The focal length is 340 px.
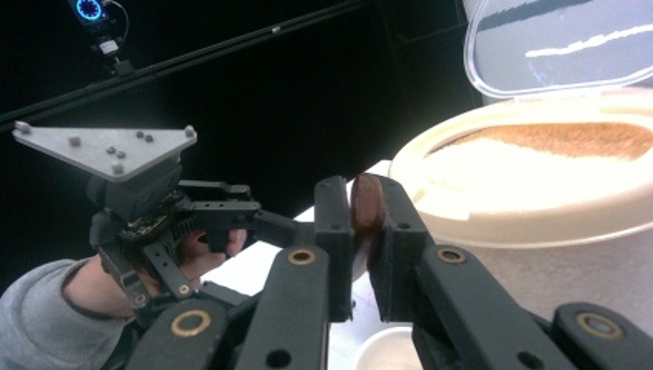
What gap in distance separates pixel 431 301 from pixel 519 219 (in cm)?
13.0

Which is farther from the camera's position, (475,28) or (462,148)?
(475,28)

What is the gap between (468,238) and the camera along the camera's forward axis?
0.623 ft

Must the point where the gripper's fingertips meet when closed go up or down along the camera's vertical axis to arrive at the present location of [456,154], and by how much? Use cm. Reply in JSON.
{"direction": "up", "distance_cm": 3.1}

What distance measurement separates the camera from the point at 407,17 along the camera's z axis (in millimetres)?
1440

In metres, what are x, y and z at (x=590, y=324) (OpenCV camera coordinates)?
(0.044, 0.023, 0.055)

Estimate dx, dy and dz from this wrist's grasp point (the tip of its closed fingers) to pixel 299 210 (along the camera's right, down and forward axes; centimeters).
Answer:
(-11.7, 10.1, 127.4)

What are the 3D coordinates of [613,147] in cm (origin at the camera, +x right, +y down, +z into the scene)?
(20.7, -2.7, 23.9)

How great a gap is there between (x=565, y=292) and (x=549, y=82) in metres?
0.180

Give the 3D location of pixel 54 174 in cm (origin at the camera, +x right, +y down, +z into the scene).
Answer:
(-77.6, -2.7, 95.0)

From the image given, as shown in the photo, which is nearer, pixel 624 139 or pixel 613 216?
pixel 613 216

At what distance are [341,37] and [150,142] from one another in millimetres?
1319

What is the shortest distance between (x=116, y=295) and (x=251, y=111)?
3.386 feet

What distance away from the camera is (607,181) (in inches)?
6.47

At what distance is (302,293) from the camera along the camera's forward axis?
0.198 ft

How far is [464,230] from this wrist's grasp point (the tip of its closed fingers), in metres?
0.107

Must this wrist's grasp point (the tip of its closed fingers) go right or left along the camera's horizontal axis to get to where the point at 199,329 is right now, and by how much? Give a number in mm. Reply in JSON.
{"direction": "left", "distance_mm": 30}

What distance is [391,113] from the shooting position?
157.4cm

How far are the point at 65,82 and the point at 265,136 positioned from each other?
61.3 cm

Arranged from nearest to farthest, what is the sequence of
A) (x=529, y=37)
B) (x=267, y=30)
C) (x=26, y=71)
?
(x=529, y=37) < (x=26, y=71) < (x=267, y=30)

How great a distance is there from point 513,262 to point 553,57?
188 millimetres

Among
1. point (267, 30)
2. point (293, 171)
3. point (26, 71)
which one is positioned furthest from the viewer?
point (293, 171)

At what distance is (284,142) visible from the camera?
4.311 ft

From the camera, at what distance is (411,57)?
149.1 centimetres

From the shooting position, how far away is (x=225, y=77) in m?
1.149

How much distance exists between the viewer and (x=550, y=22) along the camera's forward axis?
0.273 metres

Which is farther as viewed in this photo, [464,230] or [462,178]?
[462,178]
